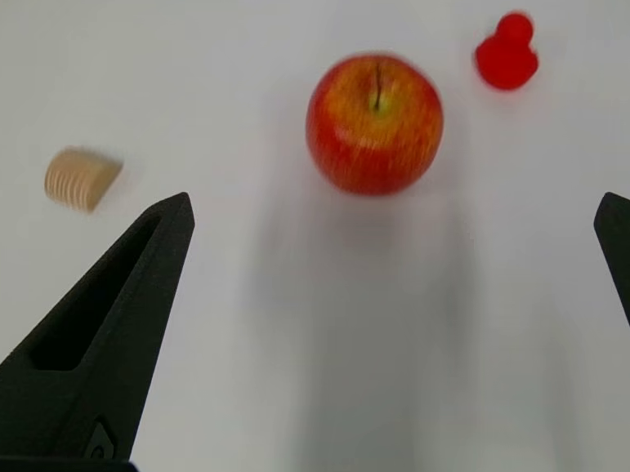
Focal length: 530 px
the apple at [374, 123] - width (m) = 0.077
farther of the duck at [506, 58] and the apple at [374, 123] = duck
